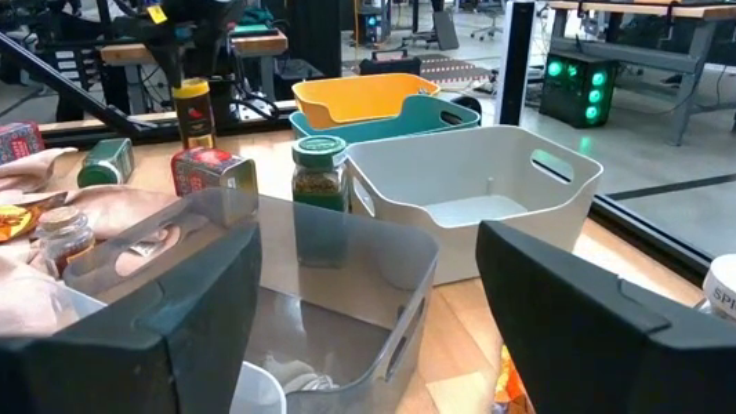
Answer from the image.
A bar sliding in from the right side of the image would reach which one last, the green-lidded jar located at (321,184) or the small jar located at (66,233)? the small jar
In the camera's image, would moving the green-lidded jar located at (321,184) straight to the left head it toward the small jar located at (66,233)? yes
